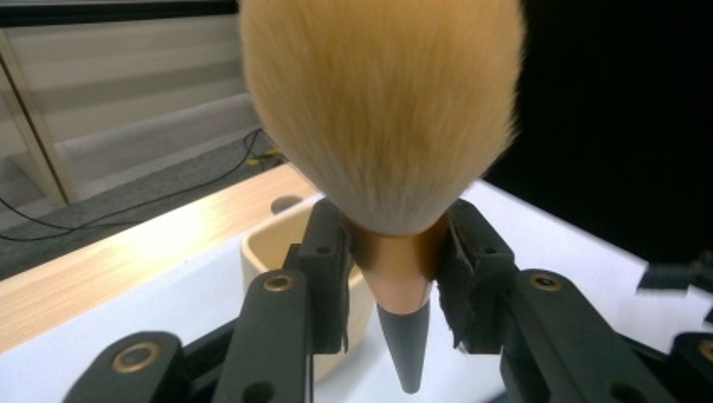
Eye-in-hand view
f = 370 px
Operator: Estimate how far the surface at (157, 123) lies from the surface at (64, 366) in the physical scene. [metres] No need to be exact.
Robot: 1.59
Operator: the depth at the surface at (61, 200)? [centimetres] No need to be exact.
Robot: 129
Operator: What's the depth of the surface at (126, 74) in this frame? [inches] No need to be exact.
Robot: 49
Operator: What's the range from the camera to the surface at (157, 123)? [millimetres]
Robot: 1626
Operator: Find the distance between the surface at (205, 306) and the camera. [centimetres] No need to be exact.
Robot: 32
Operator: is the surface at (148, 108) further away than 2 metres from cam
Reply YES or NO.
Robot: NO
